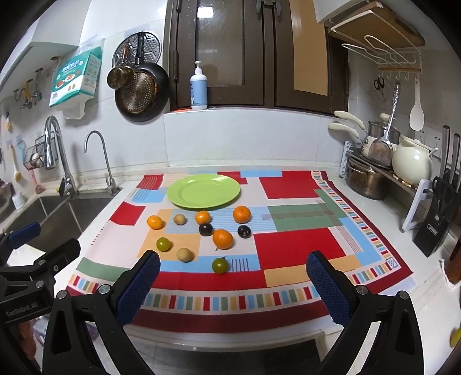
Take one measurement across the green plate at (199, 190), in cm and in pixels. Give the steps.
Actual span ~ 21.8 cm
Edges: (166, 192), (239, 190)
Apparent span = sqrt((239 - 166)**2 + (192 - 190)**2) = 73 px
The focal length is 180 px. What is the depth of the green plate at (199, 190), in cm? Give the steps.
Depth = focal length * actual span / apparent span = 180 * 21.8 / 73 = 53.8 cm
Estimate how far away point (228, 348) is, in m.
0.169
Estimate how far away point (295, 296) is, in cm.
23.6
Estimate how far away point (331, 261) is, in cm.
29.4
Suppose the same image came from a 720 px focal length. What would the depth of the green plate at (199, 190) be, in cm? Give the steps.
Depth = focal length * actual span / apparent span = 720 * 21.8 / 73 = 215.0 cm
